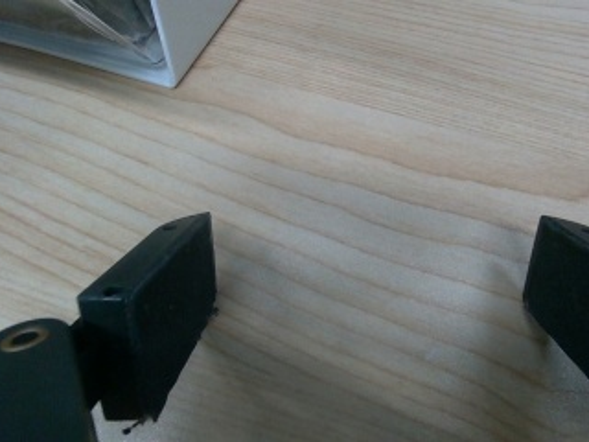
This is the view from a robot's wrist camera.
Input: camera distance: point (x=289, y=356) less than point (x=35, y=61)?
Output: yes
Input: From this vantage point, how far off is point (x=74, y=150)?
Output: 13.3 centimetres
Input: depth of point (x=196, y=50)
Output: 14.4 centimetres
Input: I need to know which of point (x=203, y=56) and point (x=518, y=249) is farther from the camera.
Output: point (x=203, y=56)
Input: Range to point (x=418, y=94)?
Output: 13.2 centimetres
